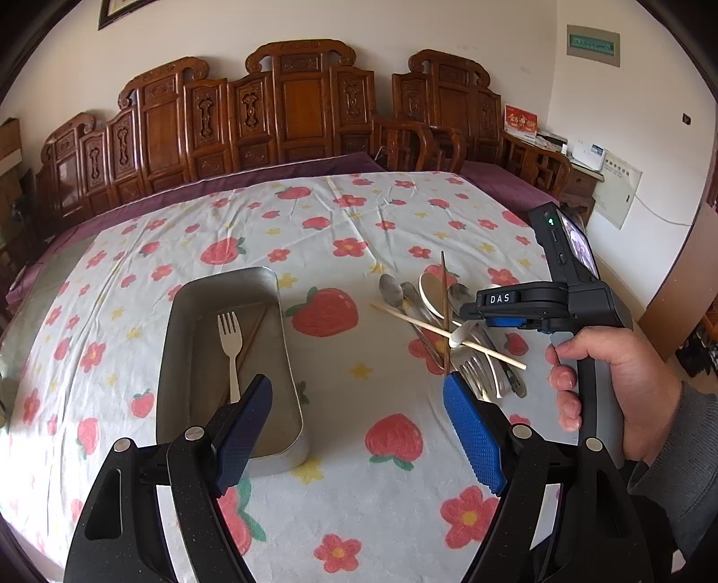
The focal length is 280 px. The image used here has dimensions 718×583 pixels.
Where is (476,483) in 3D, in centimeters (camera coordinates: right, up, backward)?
(10.1, -15.2, -18.4)

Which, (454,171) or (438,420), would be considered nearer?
(438,420)

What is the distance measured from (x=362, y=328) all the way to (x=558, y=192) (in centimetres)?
134.4

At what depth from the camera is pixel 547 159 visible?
100.2cm

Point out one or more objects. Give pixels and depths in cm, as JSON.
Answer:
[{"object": "metal tray", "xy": [180, 350], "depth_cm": 24.1}, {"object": "cream fork", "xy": [229, 354], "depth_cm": 26.3}, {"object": "table", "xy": [341, 224], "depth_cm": 47.1}, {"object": "pale chopstick", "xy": [479, 347], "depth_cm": 25.4}]

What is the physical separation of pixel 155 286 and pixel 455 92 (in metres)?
1.603

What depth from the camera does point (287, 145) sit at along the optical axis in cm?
109.8

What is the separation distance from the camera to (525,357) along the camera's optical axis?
0.279m

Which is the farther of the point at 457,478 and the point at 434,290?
the point at 434,290

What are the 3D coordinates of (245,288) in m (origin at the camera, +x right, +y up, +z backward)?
(-0.133, 0.020, -0.305)

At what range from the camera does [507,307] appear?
19.3cm

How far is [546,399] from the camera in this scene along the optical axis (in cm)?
23.8

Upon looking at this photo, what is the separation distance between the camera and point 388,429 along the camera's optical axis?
224 millimetres

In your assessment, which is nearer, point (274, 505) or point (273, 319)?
point (274, 505)

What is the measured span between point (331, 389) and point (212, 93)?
1.382 m

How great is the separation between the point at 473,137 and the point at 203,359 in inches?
64.40

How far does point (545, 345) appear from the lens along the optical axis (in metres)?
0.291

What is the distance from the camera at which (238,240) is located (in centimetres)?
43.4
